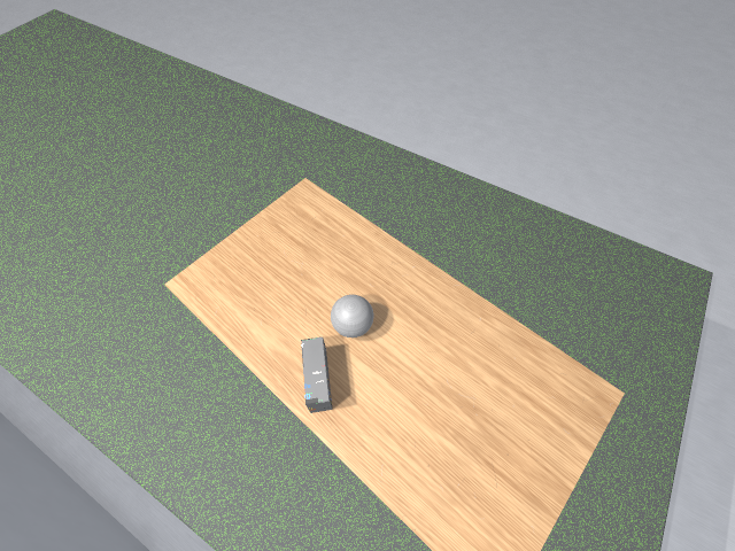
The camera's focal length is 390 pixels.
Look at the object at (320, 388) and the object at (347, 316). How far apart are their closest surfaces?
2.1 centimetres.
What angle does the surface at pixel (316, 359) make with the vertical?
90°.
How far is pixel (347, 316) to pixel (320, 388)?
9.2 centimetres.
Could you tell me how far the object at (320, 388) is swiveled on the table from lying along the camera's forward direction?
8°.
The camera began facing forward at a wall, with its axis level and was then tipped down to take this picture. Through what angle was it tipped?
58°.
